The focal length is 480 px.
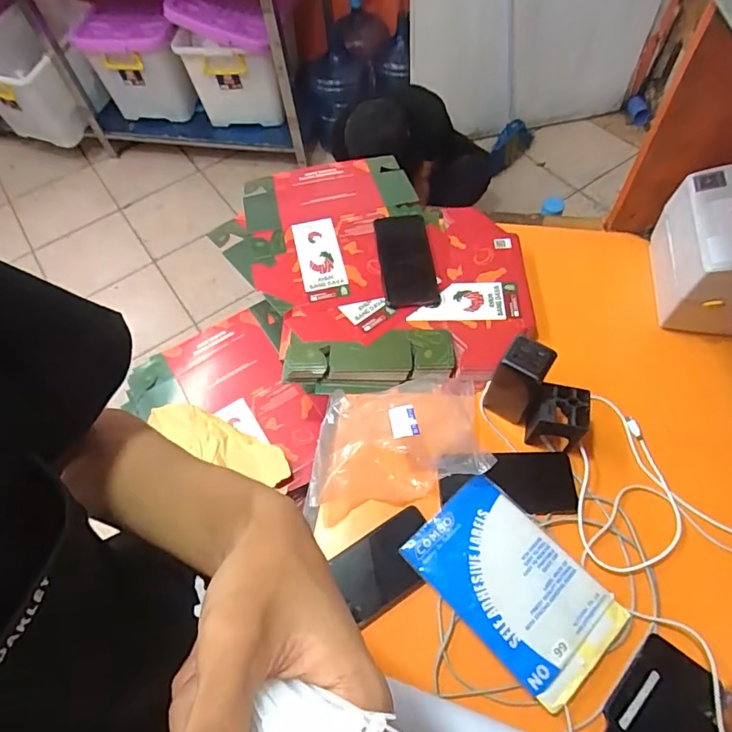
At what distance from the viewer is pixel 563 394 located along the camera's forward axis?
594 millimetres

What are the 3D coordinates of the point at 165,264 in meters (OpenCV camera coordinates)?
(-0.838, -0.422, 2.024)

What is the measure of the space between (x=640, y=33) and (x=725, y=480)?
1.981 m

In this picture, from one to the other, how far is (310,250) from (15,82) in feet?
7.182

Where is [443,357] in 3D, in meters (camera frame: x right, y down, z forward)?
(0.108, -0.011, 0.671)

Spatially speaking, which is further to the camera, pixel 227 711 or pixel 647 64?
pixel 647 64

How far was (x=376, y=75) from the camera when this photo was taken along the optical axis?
1.986 meters

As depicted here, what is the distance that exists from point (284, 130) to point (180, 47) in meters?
0.504

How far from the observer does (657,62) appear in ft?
6.441

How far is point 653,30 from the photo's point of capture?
187.7 cm

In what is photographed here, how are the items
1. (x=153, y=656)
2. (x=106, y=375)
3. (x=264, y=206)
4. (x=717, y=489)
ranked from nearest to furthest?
(x=153, y=656) < (x=106, y=375) < (x=717, y=489) < (x=264, y=206)

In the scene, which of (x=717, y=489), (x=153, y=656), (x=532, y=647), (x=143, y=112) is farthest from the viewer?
(x=143, y=112)

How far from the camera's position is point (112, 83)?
2.217 metres

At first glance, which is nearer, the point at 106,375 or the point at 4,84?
the point at 106,375

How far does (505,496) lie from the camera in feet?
1.958

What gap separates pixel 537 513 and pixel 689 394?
0.322 metres

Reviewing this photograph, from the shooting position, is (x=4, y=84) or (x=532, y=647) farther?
(x=4, y=84)

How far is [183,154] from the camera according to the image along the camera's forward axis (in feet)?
7.823

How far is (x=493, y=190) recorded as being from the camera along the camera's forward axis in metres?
2.089

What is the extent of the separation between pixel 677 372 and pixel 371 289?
47.0 centimetres

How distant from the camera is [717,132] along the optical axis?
1.998ft

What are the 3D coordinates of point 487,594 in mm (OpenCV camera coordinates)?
(136, 256, 542)

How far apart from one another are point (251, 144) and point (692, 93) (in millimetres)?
2006
